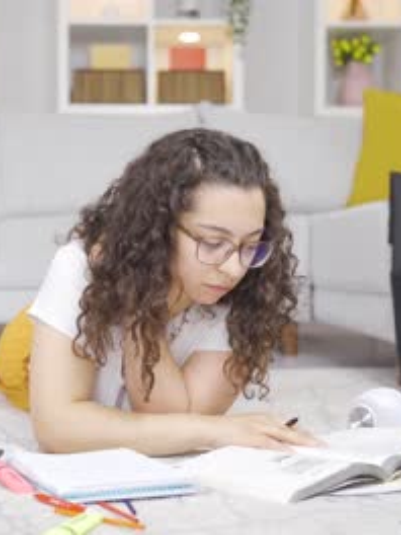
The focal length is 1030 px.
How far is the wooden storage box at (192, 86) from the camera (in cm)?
507.0
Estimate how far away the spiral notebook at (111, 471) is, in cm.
128.0
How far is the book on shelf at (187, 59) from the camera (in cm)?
520.7
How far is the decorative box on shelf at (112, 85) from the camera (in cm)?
510.2
